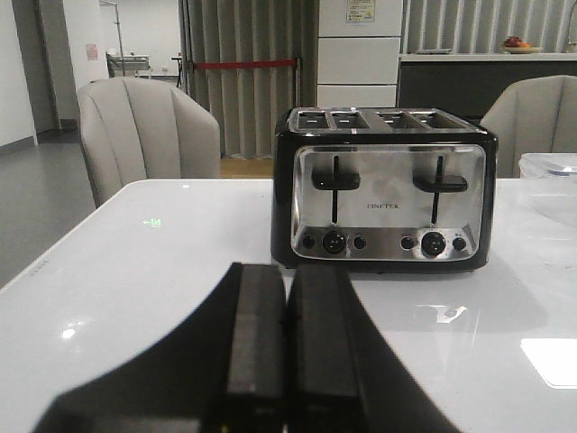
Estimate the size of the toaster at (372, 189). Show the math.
Physical size ≈ 24.7 cm
Opposite edges: (274, 188), (493, 191)
Size in pixels = √((493 − 274)² + (191 − 188)²) = 219 px
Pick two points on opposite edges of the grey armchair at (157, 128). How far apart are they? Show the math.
Physical size ≈ 46.2 cm
Opposite edges: (82, 146), (211, 116)
Size in pixels = √((211 − 82)² + (146 − 116)²) = 132 px
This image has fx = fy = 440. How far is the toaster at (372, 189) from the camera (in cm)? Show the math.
Distance = focal length × physical size / size in pixels = 440 × 24.7 / 219 = 49.6 cm
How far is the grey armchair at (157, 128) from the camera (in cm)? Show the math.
Distance = focal length × physical size / size in pixels = 440 × 46.2 / 132 = 154.0 cm
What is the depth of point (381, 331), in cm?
43.6
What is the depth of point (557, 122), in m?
1.600
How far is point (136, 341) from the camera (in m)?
0.425
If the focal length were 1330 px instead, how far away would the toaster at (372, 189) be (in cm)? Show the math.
Distance = focal length × physical size / size in pixels = 1330 × 24.7 / 219 = 150.0 cm
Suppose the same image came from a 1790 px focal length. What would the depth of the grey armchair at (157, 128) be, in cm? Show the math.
Distance = focal length × physical size / size in pixels = 1790 × 46.2 / 132 = 626.5 cm
